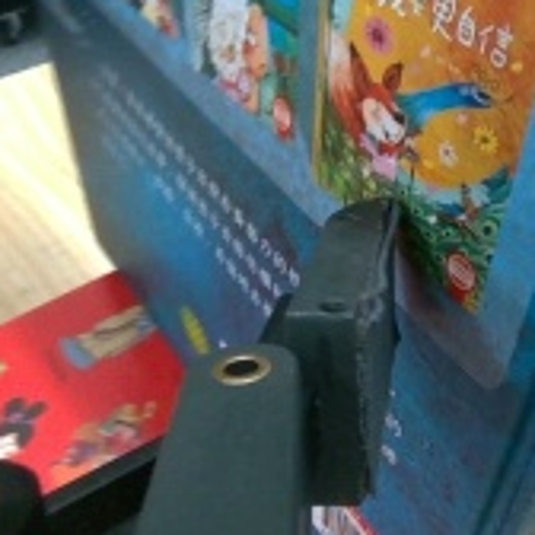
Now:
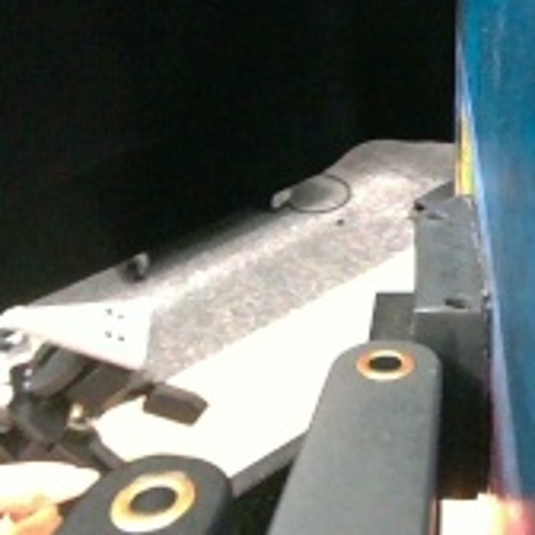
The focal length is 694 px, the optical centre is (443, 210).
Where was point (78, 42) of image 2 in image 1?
out of view
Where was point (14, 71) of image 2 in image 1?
out of view
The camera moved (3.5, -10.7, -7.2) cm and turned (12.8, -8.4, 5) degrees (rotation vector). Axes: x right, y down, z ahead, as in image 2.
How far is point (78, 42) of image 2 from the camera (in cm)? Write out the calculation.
Same point in image 1: out of view, so can't triangulate
Depth ~ 122.3 cm
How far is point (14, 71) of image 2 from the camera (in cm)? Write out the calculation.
Same point in image 1: out of view, so can't triangulate
Depth ~ 117.2 cm
